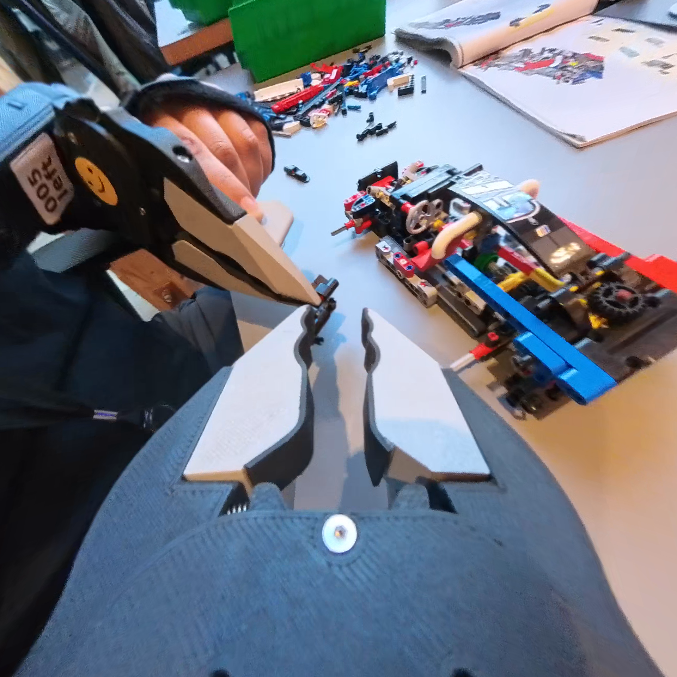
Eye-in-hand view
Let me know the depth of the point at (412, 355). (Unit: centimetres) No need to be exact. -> 10 centimetres
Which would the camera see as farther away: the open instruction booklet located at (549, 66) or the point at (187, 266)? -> the open instruction booklet located at (549, 66)
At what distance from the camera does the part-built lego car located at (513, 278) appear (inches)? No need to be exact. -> 7 inches
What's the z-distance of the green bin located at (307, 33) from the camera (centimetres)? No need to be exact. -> 52 centimetres
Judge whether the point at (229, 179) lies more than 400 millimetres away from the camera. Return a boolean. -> false
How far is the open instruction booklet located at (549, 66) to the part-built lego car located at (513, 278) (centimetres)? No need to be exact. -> 36 centimetres
